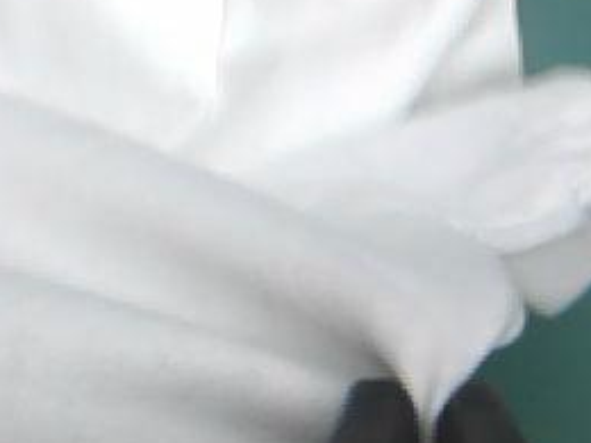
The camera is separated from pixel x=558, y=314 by 243 millimeters.
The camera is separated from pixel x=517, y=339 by 245 millimeters.
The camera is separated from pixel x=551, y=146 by 226 millimeters.
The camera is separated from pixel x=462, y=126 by 225 millimeters.
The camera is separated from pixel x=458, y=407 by 109 millimeters.
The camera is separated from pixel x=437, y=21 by 226 millimeters.
